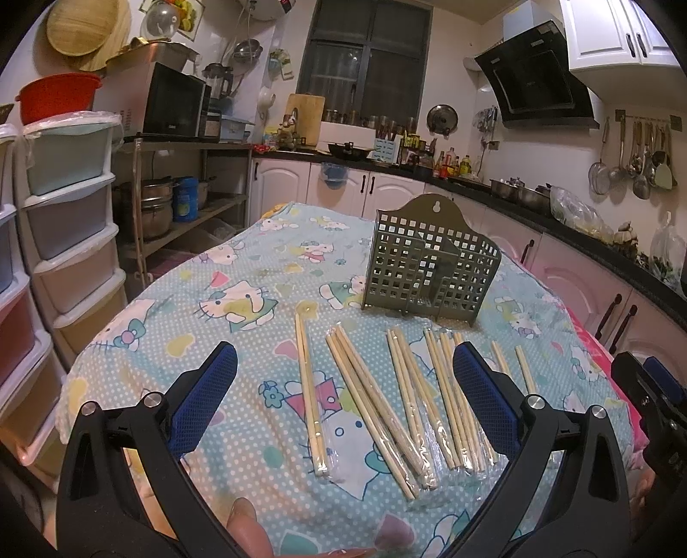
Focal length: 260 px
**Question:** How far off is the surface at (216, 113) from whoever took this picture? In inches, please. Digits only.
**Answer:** 40.1

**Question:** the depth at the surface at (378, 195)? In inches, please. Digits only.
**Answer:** 70.7

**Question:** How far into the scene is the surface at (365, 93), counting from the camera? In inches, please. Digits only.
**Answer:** 80.4

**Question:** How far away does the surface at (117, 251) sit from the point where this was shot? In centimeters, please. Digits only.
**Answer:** 64.0

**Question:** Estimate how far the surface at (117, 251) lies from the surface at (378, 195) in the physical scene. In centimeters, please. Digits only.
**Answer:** 160.1

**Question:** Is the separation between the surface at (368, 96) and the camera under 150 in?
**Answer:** Yep.

